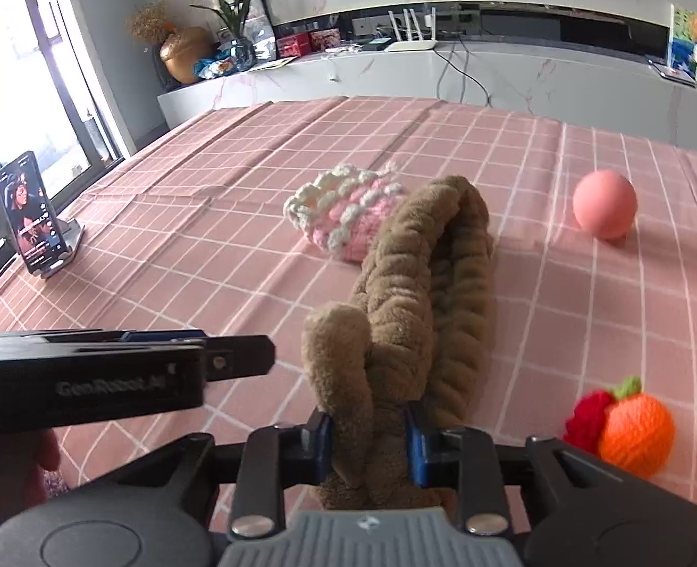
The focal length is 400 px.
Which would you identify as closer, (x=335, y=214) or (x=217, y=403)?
(x=217, y=403)

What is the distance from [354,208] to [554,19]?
4.947ft

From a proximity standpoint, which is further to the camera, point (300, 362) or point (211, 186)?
point (211, 186)

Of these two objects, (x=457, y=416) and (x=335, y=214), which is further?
(x=335, y=214)

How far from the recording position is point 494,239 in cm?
28.2

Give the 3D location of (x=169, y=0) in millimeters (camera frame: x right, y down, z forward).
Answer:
(-1151, -1812, 1869)

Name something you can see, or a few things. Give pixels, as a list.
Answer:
- brown braided plush band (430, 276)
- stand (73, 239)

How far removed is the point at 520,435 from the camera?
0.566 ft

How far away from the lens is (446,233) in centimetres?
24.9

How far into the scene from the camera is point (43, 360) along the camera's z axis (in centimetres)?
8.3

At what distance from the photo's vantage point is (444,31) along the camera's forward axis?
4.493ft

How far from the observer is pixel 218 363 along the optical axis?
0.154 m

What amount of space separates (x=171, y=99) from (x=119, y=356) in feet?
8.486

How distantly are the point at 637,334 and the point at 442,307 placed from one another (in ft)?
0.408

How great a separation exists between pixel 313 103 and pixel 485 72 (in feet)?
3.031

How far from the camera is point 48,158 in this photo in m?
2.050

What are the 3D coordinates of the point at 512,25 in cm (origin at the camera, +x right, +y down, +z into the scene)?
(62.4, -104.6, 124.9)

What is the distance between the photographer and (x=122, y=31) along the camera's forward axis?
1928 millimetres
